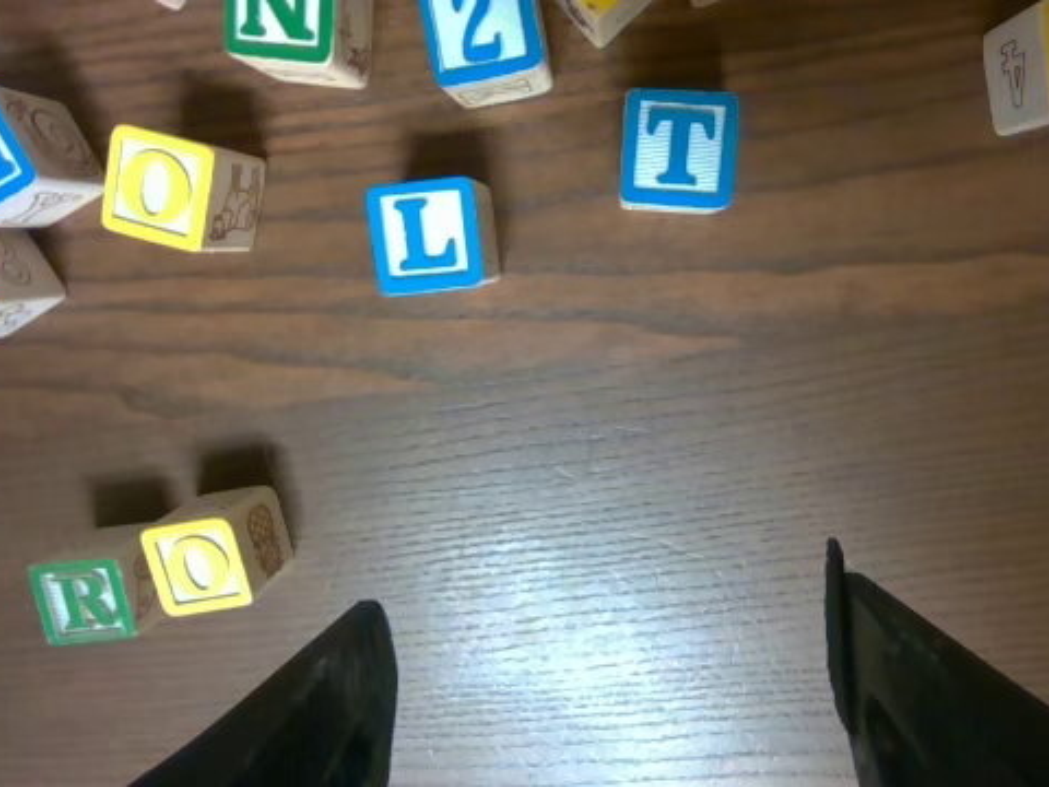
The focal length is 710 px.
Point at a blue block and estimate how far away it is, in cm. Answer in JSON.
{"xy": [678, 121], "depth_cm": 18.9}
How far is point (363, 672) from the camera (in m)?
0.086
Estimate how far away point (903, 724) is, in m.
0.076
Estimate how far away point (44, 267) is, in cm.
23.1
